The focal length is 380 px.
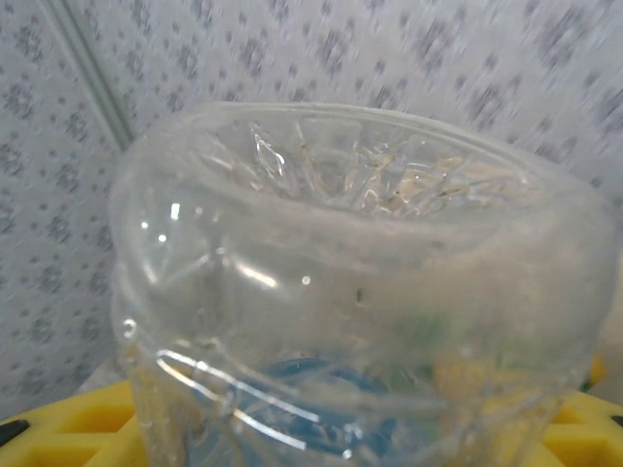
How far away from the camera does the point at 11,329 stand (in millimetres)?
592

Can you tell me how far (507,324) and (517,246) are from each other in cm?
4.9

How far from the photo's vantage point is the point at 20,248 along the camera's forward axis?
0.587 m

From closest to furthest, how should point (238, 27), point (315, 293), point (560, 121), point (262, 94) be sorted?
1. point (315, 293)
2. point (560, 121)
3. point (238, 27)
4. point (262, 94)

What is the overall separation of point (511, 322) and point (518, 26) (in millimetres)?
301

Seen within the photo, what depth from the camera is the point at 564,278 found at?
0.222 meters

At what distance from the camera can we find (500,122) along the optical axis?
1.344 ft

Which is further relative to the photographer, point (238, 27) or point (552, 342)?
point (238, 27)

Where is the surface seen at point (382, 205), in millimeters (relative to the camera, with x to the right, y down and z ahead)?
(38, -16, 210)

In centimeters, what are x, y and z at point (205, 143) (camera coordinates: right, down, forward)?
(-5.9, -5.0, 21.0)

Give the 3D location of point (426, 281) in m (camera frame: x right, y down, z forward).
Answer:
(0.056, 0.023, 0.186)

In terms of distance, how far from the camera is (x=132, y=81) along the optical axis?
2.046 ft

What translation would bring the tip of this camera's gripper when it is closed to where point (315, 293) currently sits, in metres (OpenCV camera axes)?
(0.000, -0.009, 0.073)

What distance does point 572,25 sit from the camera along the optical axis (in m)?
0.335

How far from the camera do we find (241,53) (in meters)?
0.501

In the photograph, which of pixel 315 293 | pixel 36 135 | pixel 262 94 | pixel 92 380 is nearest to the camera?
pixel 315 293

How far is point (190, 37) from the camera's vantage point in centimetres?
52.2

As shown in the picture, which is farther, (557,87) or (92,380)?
(92,380)

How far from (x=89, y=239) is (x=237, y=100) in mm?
382

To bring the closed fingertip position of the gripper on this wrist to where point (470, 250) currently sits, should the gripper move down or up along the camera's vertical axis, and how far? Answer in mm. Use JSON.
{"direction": "up", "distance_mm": 26}

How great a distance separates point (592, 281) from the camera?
0.235m

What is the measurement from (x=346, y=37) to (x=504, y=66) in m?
0.172

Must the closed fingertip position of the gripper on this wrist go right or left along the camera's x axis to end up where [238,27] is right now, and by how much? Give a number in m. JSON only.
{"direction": "left", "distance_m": 0.095}

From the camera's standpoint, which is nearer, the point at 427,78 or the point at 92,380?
the point at 427,78

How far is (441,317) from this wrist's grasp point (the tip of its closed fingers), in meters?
0.105

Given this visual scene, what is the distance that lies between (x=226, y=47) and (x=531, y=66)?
14.50 inches
